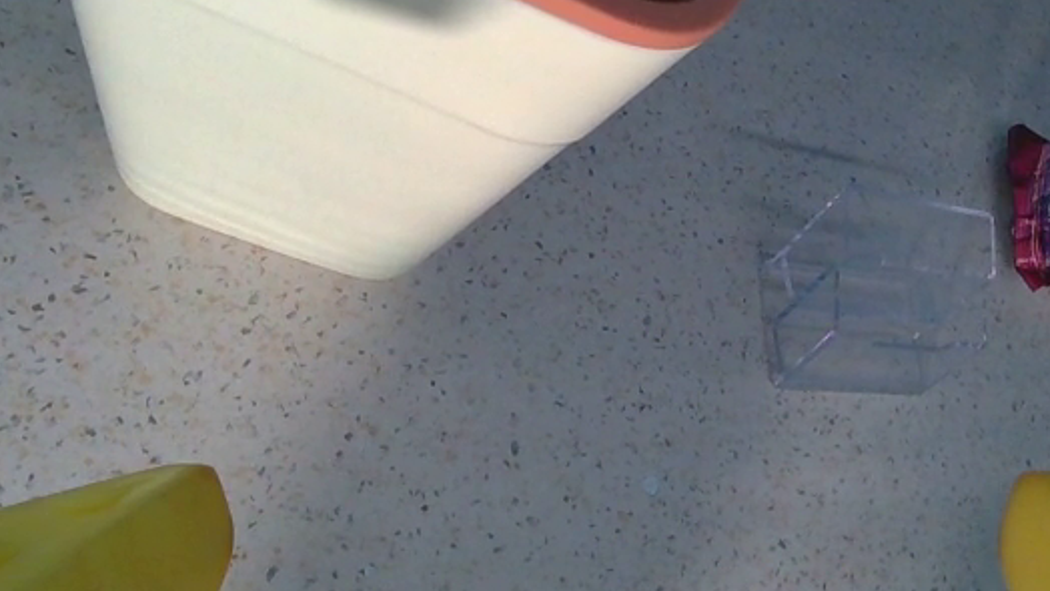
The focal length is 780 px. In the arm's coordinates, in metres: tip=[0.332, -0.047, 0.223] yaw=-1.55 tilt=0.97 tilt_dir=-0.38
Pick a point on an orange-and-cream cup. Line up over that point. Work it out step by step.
Orange-and-cream cup: pixel (363, 47)
Spot straight below the gripper: (311, 531)
Offset right in the image: about -0.029 m, ignoring height (the point only appears right of the landing spot because of the viewpoint)
Offset up in the image: about 0.087 m
Image right, in the arm's axes = (cos(yaw), sin(yaw)) = (cos(-1.55), sin(-1.55)) = (0.021, -1.000)
Image up, in the arm's axes = (-sin(yaw), cos(yaw)) = (1.000, 0.021)
Move = offset right * image right + offset up * image up = -0.029 * (0.021, -1.000) + 0.087 * (1.000, 0.021) = (0.086, 0.031) m
Target = tip + move = (0.332, -0.047) + (0.086, 0.031) = (0.418, -0.016) m
Length of the move = sqrt(0.086^2 + 0.031^2) = 0.091 m
Lined up to begin with (within 0.02 m)? 0.091 >= 0.02, so no
